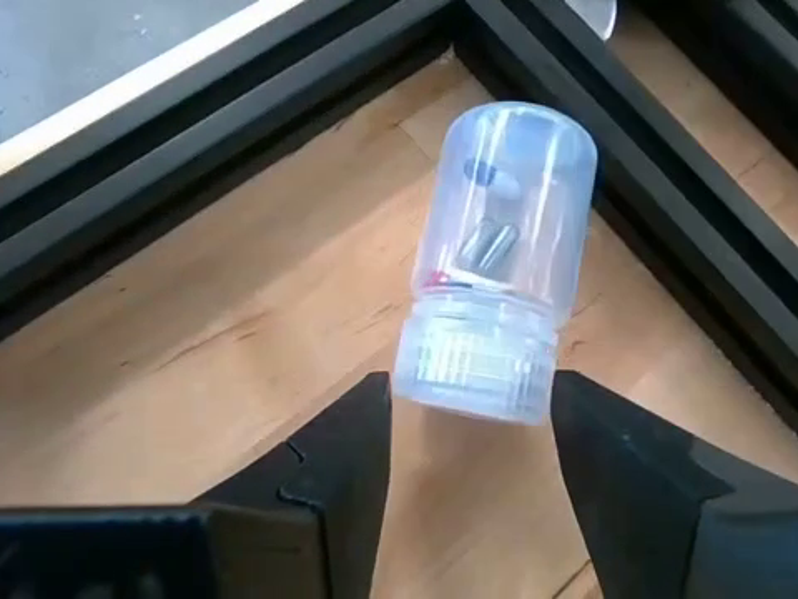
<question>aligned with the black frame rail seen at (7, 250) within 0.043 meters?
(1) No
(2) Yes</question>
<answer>1</answer>
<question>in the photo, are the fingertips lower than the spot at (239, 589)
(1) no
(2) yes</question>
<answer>1</answer>
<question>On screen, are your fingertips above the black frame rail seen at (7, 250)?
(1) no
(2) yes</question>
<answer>1</answer>
